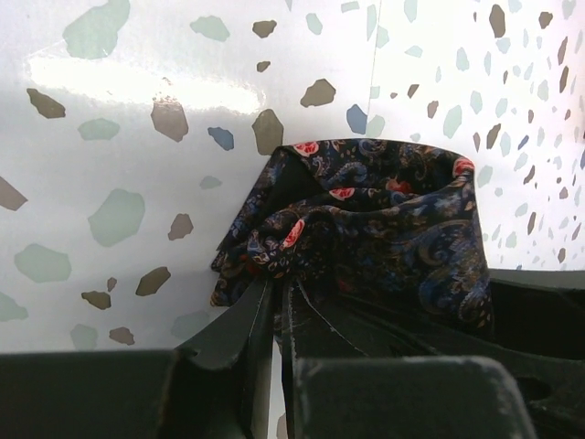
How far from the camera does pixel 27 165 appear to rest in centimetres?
10.5

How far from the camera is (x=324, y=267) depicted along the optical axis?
0.139 m

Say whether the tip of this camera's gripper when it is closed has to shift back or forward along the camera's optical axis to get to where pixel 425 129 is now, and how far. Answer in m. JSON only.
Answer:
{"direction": "forward", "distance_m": 0.054}

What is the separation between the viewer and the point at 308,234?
0.442ft

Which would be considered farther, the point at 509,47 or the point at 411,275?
the point at 509,47

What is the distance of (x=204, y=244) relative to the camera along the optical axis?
14.2 cm

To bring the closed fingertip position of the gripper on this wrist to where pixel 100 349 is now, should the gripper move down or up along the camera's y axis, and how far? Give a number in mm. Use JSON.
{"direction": "down", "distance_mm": 22}

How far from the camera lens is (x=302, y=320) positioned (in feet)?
0.306

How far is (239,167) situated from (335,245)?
49mm

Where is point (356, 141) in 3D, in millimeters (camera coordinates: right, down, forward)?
(23, -33, 144)

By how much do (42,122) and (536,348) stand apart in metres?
0.173

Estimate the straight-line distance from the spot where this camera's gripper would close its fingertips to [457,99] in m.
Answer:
0.157

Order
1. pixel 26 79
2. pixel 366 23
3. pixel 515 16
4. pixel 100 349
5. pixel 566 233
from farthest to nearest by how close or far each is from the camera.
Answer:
pixel 566 233 > pixel 515 16 > pixel 366 23 > pixel 100 349 > pixel 26 79

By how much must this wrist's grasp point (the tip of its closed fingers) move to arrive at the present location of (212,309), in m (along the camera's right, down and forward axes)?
(-0.028, 0.013, 0.003)

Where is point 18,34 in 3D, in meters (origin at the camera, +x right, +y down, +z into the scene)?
(-0.077, -0.052, 0.098)

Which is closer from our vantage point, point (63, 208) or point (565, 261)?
point (63, 208)

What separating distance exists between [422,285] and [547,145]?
26.6cm

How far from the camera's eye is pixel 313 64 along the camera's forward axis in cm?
15.2

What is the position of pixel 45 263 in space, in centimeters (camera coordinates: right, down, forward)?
(-8.1, 1.3, 11.3)

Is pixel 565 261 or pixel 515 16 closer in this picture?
pixel 515 16

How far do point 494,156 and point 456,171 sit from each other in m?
0.168

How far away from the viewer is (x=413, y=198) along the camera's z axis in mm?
106

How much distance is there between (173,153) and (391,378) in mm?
116

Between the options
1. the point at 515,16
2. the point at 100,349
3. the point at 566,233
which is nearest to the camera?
the point at 100,349

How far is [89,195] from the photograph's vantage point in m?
0.116

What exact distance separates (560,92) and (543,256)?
151mm

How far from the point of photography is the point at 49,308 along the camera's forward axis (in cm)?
11.6
